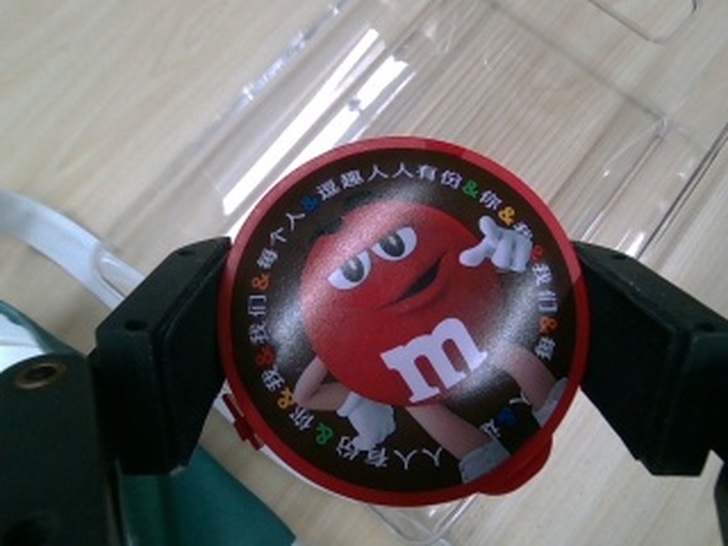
What's the round red candy tin's width?
A) 151 mm
B) 96 mm
C) 61 mm
Answer: C
